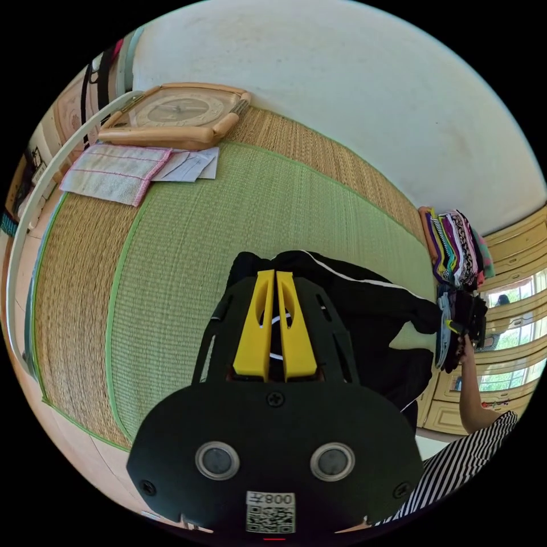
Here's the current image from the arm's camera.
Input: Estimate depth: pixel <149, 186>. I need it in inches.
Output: 10
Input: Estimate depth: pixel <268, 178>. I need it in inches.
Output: 15
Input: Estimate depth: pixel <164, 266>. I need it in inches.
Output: 10
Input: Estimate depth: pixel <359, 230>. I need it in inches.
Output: 19
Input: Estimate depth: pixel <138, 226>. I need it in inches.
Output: 9
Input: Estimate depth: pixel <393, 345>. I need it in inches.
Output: 17
